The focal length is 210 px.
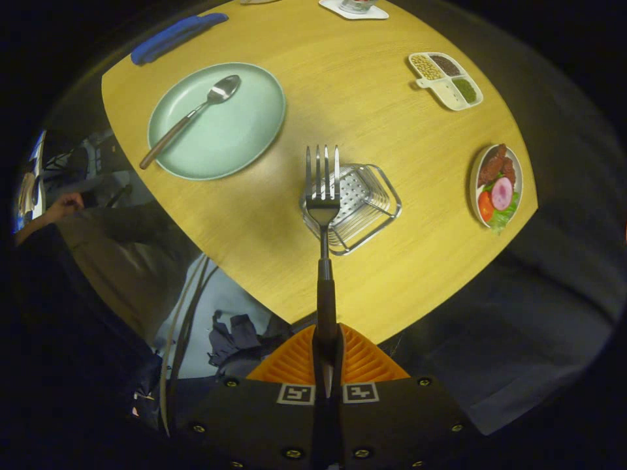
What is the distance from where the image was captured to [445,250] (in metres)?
0.374

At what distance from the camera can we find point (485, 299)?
50.4 centimetres

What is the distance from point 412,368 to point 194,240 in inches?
29.88

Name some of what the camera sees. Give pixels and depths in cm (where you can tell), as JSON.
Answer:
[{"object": "pale green plate", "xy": [217, 121], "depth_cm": 24.4}, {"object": "fork", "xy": [322, 189]}, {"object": "wire cutlery holder", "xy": [363, 205]}, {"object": "tabletop", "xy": [363, 130], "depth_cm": 27.8}]

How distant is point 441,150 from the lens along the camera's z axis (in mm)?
297

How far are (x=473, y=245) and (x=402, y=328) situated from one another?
0.933 ft

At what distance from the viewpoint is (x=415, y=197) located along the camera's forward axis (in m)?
0.326

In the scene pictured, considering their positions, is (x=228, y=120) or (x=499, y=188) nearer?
(x=228, y=120)

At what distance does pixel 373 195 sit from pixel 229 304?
3.488 feet

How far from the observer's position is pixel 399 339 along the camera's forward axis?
654 millimetres

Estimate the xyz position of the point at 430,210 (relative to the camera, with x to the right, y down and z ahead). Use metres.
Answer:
(0.205, -0.052, 0.338)

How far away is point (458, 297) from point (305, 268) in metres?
0.594

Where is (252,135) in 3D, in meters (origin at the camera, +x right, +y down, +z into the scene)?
(-0.086, -0.157, 0.258)

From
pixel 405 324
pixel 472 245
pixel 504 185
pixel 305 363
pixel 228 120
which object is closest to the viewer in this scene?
pixel 305 363

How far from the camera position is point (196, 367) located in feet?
3.902

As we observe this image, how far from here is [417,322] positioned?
650 millimetres

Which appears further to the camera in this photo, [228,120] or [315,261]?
[315,261]

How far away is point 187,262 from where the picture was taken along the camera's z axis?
21.58 inches
